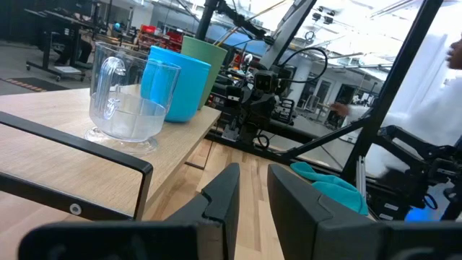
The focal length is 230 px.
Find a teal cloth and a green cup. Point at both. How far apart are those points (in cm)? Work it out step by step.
Teal cloth: at (329, 184), depth ~ 62.0 cm
Green cup: at (198, 49), depth ~ 40.2 cm
Offset in the image plane ~ 42.4 cm
Depth offset = 62.0 - 40.2 = 21.8 cm
Distance = sqrt(offset in the image plane**2 + depth offset**2) = sqrt(42.4**2 + 21.8**2) = 47.7 cm
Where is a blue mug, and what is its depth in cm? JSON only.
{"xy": [191, 81], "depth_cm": 31.2}
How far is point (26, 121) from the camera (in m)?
0.135
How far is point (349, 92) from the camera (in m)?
4.679
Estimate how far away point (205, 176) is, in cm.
52.1
